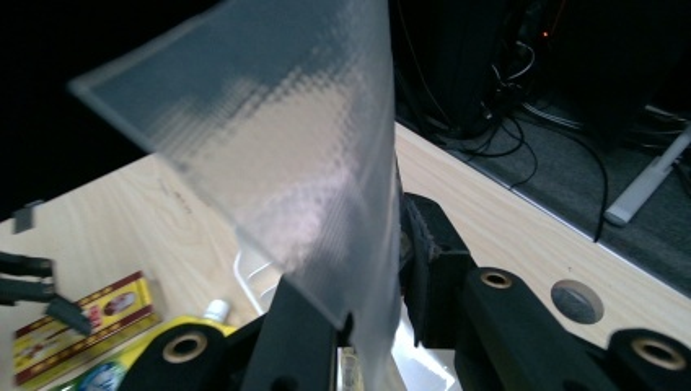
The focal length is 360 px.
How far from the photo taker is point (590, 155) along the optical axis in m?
1.509

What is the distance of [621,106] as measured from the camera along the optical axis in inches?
53.64

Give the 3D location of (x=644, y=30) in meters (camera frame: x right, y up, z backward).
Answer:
(1.011, 0.560, -1.191)

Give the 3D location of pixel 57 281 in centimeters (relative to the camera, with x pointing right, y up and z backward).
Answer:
(-33.6, -10.0, -41.1)

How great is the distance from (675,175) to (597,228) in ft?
1.556

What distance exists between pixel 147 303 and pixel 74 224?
0.205m

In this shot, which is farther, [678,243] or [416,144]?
[678,243]

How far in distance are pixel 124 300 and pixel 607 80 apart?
1.723 m

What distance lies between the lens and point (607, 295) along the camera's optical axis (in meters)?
0.369

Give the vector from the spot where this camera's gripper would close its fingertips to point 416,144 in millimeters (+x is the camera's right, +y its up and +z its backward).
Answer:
(100, 85, -433)

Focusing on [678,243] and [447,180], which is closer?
[447,180]

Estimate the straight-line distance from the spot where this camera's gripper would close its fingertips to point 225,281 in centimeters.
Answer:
33.3

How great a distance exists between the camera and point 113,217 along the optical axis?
1.550 ft

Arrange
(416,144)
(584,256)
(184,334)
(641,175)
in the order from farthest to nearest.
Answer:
1. (641,175)
2. (416,144)
3. (584,256)
4. (184,334)

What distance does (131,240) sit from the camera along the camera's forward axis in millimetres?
445

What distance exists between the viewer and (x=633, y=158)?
4.849 ft

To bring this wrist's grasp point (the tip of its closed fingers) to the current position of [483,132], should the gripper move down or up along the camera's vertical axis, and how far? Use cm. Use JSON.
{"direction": "up", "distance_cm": 29.0}

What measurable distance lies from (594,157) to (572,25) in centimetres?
55.9

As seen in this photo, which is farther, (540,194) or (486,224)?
(540,194)

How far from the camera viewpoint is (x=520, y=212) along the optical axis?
0.448 m

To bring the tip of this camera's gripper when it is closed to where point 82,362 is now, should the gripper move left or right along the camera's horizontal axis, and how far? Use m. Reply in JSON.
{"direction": "left", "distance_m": 0.261}

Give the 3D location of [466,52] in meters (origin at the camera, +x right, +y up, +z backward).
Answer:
(0.457, 0.536, -1.327)

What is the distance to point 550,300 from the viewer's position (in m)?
0.367

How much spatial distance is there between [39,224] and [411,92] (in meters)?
1.428

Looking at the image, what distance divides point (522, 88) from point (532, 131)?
7.84 inches

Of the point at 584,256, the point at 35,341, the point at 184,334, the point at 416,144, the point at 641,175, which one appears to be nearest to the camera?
the point at 184,334

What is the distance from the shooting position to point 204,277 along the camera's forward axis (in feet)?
1.324
